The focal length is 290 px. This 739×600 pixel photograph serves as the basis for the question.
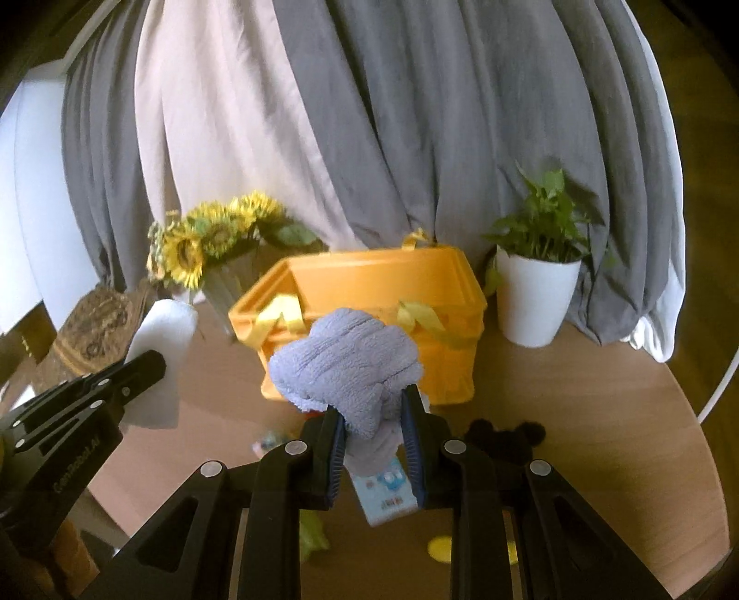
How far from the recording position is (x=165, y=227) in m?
0.389

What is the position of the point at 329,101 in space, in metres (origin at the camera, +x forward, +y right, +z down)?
(0.396, -0.080, -0.384)

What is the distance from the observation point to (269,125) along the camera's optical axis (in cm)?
42.5

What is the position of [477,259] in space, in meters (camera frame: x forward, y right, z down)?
(0.500, 0.193, -0.107)

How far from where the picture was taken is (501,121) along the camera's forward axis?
38.6 centimetres

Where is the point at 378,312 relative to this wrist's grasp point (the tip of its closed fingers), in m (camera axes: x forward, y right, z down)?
(0.147, 0.004, -0.041)

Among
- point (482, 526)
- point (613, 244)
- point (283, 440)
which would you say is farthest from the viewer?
point (613, 244)

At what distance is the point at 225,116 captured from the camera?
0.431 meters

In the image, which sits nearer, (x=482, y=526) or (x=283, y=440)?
(x=482, y=526)

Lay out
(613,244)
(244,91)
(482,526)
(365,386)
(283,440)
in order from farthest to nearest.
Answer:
(244,91) → (613,244) → (283,440) → (365,386) → (482,526)

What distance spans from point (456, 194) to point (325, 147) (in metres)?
0.287

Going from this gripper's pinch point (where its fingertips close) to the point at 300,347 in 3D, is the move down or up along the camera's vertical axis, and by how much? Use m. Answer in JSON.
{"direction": "up", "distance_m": 0.022}

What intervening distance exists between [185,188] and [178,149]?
10.3cm

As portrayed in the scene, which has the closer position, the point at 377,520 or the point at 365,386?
the point at 365,386

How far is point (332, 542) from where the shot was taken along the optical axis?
205 mm

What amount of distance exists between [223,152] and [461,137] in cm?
47.9

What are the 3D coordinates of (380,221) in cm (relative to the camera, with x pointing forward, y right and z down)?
(52.6, 1.3, -18.4)

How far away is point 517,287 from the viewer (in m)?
0.368

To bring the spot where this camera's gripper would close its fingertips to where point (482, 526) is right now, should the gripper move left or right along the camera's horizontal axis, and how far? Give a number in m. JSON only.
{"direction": "right", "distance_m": 0.021}

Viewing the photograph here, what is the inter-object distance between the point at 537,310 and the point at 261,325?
370 millimetres

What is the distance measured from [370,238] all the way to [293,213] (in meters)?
0.180

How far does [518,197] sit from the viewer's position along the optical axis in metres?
0.454

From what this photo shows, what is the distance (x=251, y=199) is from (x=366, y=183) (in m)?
0.214

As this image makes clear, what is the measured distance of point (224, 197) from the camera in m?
0.522

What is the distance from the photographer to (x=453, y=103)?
33.2 cm

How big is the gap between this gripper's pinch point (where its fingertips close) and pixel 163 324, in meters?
0.134
